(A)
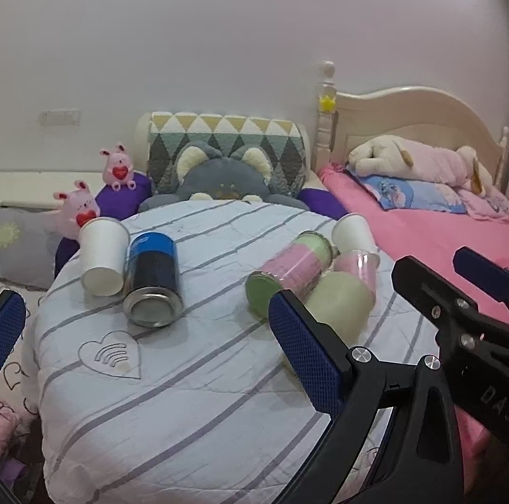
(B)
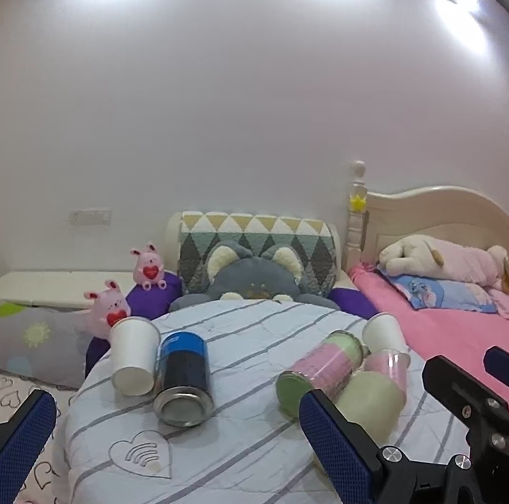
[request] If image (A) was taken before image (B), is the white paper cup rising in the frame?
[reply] no
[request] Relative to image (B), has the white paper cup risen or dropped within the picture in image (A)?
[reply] risen
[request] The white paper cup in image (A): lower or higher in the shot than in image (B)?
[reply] higher
